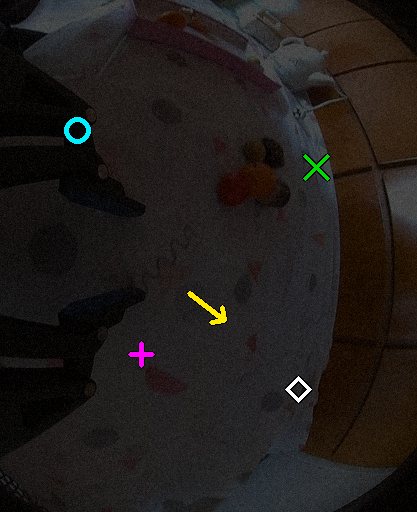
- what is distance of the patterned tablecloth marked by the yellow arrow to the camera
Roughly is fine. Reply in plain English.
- The patterned tablecloth marked by the yellow arrow appears at a camera distance of 17 centimeters.
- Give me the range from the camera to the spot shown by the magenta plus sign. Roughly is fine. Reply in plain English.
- The spot shown by the magenta plus sign lies at roughly 12 centimeters from the camera.
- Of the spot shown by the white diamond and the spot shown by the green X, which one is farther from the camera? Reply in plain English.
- Of the spot shown by the green X and the spot shown by the white diamond, the one sitting further away is the spot shown by the green X.
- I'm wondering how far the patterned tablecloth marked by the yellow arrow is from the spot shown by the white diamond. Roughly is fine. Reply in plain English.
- The spot shown by the white diamond and the patterned tablecloth marked by the yellow arrow are 25 centimeters apart.
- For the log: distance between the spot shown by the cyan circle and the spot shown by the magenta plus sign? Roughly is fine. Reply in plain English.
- Straight-line distance, the spot shown by the cyan circle to the spot shown by the magenta plus sign: 14 centimeters.
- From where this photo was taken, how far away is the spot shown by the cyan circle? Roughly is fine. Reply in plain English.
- The range from the camera to the spot shown by the cyan circle is 6 centimeters.
